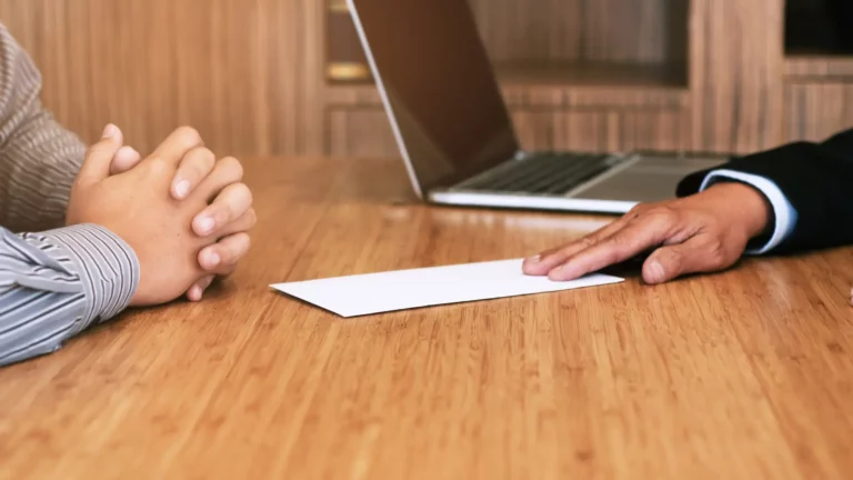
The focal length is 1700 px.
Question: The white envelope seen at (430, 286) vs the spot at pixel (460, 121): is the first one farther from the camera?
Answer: No.

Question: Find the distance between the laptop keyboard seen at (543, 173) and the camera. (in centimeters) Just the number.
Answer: 167.9

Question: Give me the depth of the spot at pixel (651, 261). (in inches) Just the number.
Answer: 48.5

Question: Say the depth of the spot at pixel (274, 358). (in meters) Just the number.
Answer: 1.057

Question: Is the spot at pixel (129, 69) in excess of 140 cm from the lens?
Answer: Yes.

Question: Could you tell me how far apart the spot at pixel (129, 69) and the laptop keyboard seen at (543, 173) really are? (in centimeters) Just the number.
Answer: 56.6

